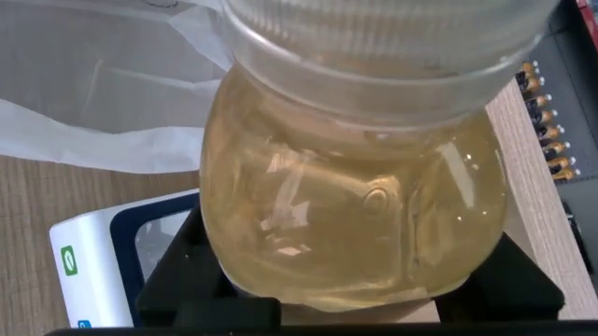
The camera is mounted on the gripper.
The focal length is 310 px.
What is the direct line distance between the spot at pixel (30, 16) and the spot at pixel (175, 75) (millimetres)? roughly 110 mm
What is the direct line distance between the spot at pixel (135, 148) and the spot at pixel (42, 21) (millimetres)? roughly 164 mm
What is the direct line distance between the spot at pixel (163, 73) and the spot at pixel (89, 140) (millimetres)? roughly 162 mm
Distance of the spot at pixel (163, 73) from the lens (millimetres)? roughly 289 mm
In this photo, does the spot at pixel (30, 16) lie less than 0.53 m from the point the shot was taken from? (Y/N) Y
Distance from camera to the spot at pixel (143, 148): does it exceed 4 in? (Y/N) Y
